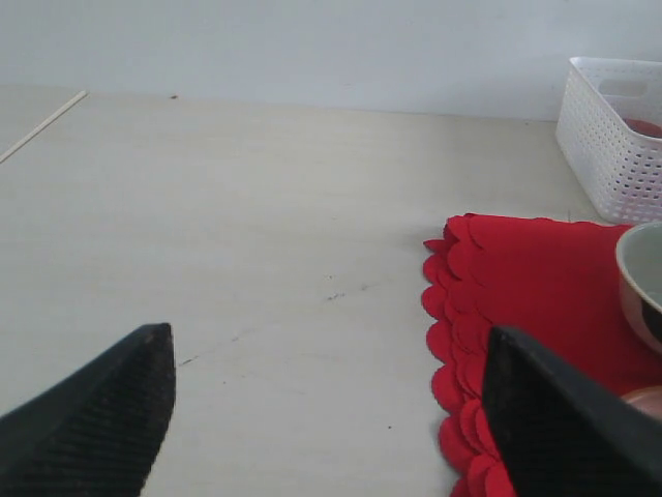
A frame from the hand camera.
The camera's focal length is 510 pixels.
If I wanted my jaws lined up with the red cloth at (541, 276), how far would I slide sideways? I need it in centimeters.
14.3 cm right.

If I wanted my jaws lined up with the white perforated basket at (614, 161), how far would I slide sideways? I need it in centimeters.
23.2 cm right.

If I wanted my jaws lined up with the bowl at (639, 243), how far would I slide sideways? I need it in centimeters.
19.5 cm right.

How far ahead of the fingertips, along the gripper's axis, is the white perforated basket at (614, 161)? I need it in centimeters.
Around 31.1 cm.

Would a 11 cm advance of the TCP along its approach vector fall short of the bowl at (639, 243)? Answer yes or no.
Yes.

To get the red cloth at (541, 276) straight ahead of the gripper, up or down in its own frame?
Down.

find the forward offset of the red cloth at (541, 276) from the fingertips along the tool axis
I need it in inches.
Around 8.5 in.

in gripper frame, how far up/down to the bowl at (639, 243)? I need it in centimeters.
5.3 cm down.

